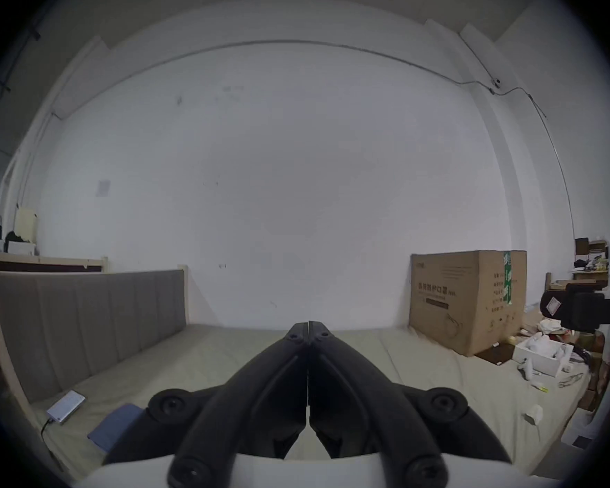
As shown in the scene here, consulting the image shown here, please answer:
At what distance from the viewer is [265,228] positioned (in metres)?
1.204

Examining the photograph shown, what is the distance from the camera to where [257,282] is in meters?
1.176

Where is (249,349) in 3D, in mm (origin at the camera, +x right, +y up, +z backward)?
(-266, -506, -836)

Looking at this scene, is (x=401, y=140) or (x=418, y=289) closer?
(x=418, y=289)

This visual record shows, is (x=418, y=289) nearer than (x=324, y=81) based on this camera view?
Yes

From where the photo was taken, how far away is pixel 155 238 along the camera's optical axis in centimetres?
115.5

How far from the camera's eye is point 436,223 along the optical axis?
1.265m

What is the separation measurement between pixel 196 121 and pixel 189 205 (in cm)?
73.4

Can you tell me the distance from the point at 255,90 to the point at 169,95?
91.5cm

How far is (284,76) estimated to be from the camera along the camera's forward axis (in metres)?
1.302

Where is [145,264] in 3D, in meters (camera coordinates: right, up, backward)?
(-1.162, -0.155, -1.134)

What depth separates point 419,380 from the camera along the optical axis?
52.4cm

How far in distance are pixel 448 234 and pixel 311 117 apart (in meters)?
1.371

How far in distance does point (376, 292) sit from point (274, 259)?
2.268 feet

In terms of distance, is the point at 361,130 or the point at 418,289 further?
the point at 361,130

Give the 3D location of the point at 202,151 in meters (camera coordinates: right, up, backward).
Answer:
(-0.750, 0.680, -1.221)

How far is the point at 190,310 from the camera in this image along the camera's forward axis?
44.61 inches

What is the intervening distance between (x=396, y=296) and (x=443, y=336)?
443mm

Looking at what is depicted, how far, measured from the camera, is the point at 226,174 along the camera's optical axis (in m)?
1.217

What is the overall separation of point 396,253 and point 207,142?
1565 mm

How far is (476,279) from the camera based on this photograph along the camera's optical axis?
64.6 centimetres
